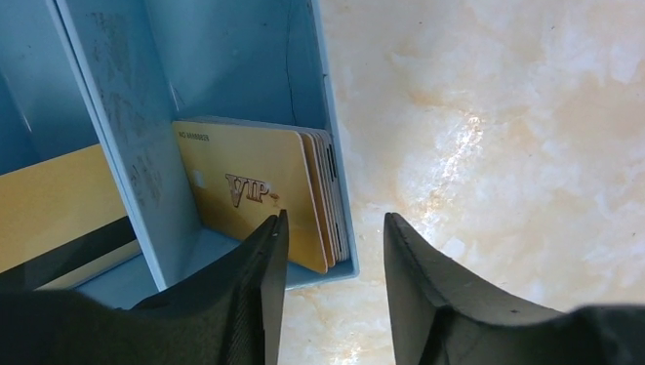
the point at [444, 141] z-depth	0.217 metres
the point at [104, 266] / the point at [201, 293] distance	0.139 metres
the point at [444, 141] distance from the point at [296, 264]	0.102 metres
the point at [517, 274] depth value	0.251 metres
